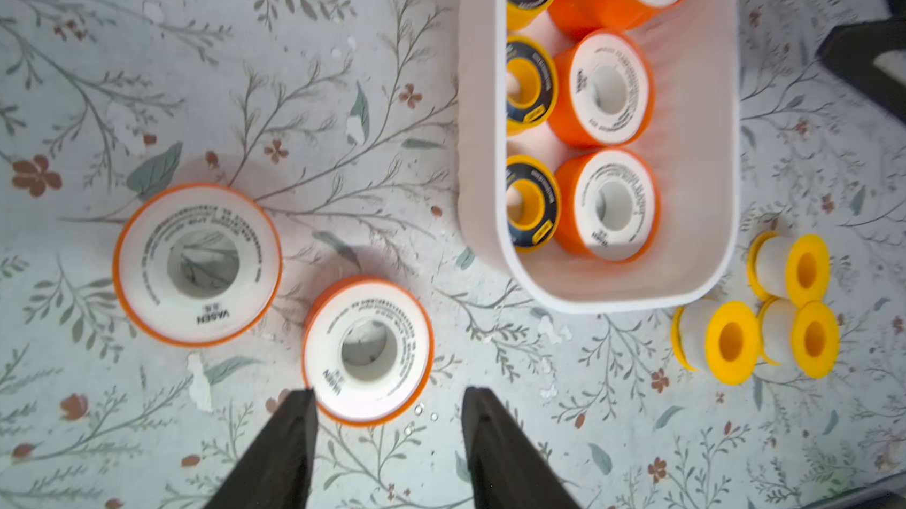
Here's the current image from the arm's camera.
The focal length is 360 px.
Is the orange roll located at column 600, row 113 closer to the right or left edge of the photo? right
If you cut the photo vertically between the orange-rimmed spool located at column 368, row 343 and the black-faced yellow roll located at column 532, row 189, would the black-faced yellow roll located at column 532, row 189 be on the left-hand piece? no
Suppose the orange-rimmed spool gets carried past the black-faced yellow roll located at column 532, row 189 to its far side. Would it go left or right across the image? right
Would a line sliding down from the top of the photo reach the orange-rimmed spool before the orange roll located at column 600, row 113? no
Suppose the image is rotated 180 degrees. Which of the orange-rimmed spool or the orange roll located at column 600, row 113 would end up nearer the top edge? the orange-rimmed spool
